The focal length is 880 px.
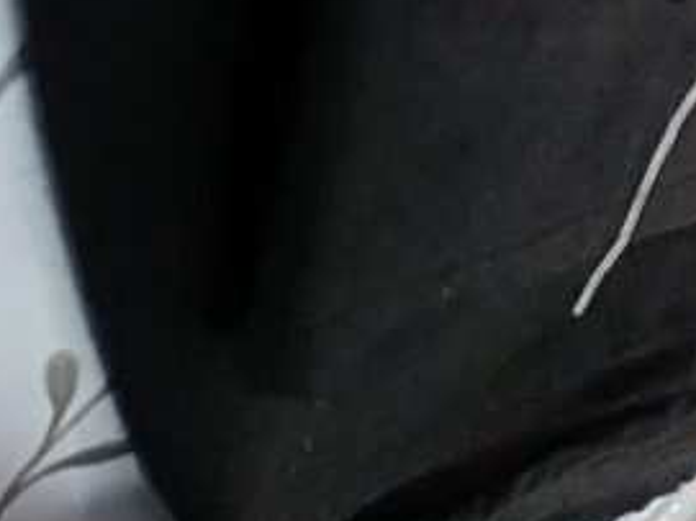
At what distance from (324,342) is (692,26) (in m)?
0.047

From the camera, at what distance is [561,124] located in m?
0.074

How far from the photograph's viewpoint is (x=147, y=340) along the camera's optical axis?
67 millimetres

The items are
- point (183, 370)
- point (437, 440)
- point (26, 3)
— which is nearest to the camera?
point (26, 3)

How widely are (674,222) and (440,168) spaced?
1.92 inches

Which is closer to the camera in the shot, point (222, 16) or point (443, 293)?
point (222, 16)

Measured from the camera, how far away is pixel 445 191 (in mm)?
68

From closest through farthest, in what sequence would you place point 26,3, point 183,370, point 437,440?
point 26,3
point 183,370
point 437,440

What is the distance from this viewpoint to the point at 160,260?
6.2 cm

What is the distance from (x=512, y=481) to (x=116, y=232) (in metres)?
0.078

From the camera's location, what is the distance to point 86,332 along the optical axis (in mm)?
66

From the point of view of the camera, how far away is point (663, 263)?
0.111m

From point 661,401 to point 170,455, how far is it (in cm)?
8.4

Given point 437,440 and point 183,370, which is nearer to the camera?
point 183,370

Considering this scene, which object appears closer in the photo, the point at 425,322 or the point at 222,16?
the point at 222,16

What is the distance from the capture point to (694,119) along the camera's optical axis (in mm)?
91

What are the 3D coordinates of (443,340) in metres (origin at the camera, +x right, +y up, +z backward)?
(0.009, -0.008, -0.084)

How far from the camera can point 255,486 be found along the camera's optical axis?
8.1 centimetres

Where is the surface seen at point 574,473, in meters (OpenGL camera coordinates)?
(0.034, -0.032, -0.125)

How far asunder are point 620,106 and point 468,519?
0.206 ft

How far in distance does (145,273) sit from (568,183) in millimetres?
40

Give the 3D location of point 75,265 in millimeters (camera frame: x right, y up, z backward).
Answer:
(-20, -1, -62)

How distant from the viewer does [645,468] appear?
5.85 inches
